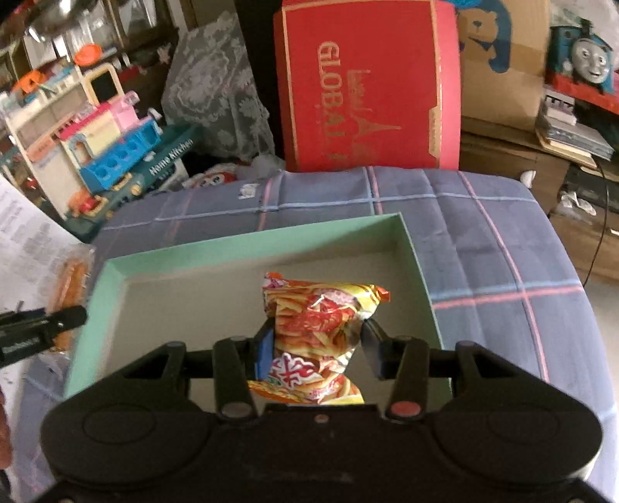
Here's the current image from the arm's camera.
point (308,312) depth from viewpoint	13 cm
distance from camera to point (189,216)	43 cm
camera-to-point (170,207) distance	46 cm
